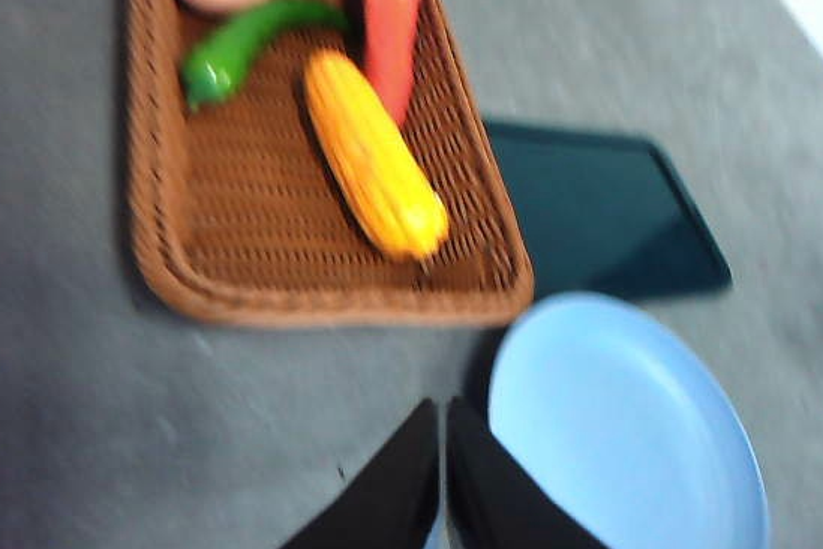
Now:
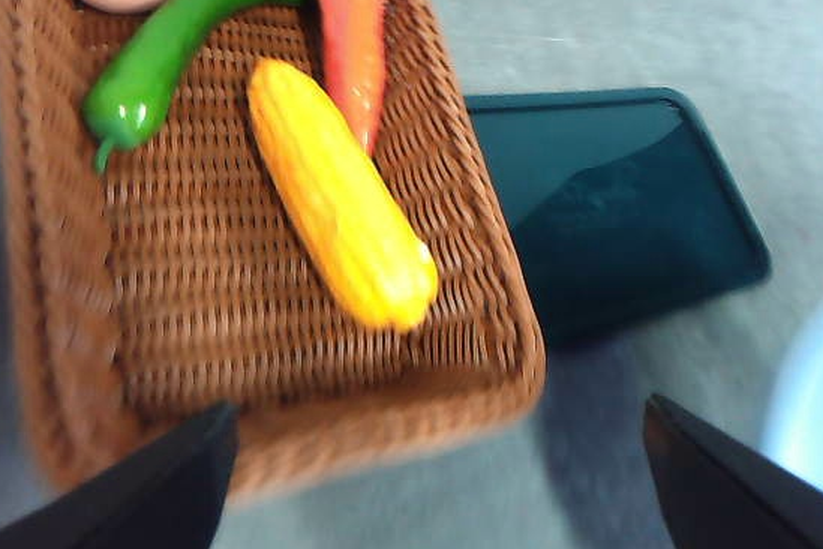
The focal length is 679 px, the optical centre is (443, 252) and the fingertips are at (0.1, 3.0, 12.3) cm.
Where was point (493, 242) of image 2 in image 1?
[495, 199]
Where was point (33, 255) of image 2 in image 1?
[151, 140]
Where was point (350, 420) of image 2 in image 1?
[374, 288]
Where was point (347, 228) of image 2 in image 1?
[379, 168]
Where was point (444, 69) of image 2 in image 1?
[460, 78]
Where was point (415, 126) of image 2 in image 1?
[435, 115]
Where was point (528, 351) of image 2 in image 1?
[520, 277]
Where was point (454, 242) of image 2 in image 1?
[462, 198]
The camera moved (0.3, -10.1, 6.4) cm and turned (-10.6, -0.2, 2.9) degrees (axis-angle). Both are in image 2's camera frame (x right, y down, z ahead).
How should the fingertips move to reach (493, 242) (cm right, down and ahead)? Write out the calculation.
Same point in image 1: (495, 199)
Lens distortion: small
Without the rotation = (495, 199) rotated by (10.6, 0.2, -2.9) degrees = (493, 67)
Parallax in y = 67 - 242 = -175 px
Pixels from centre = 67 - 252 = -185 px
Depth = (focal length × move down - pixels from centre × move ahead) / parallax = (679 × (-10.1) - (-185) × 6.4) / (-175) = (-6857.9 - (-1184)) / (-175) = -5673.9 / (-175) = 32.4 cm
Right of the camera = (x - centre x) × depth / focal length = (493 - 443) × 32.4 / 679 = 2.4 cm
Down from the camera = (y - centre y) × depth / focal length = (242 - 252) × 32.4 / 679 = -0.5 cm
From the fingertips = (right, down, depth) - fingertips = (2.4, -0.5, 32.4) - (0.1, 3.0, 12.3) = (2.3, -3.5, 20.1) cm
Is that point where the fingertips would close? no
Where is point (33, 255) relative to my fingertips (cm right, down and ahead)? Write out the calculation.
Same point in image 1: (151, 140)
Lens distortion: small
Without the rotation = (151, 140) rotated by (10.6, 0.2, -2.9) degrees = (131, 22)
Parallax in y = 22 - 255 = -233 px
Pixels from centre = 22 - 252 = -230 px
Depth = (focal length × move down - pixels from centre × move ahead) / parallax = (679 × (-10.1) - (-230) × 6.4) / (-233) = (-6857.9 - (-1472)) / (-233) = -5385.9 / (-233) = 23.1 cm
Right of the camera = (x - centre x) × depth / focal length = (33 - 443) × 23.1 / 679 = -13.9 cm
Down from the camera = (y - centre y) × depth / focal length = (255 - 252) × 23.1 / 679 = 0.1 cm
From the fingertips = (right, down, depth) - fingertips = (-13.9, 0.1, 23.1) - (0.1, 3.0, 12.3) = (-14.0, -2.9, 10.8) cm
Is that point where the fingertips would close? no
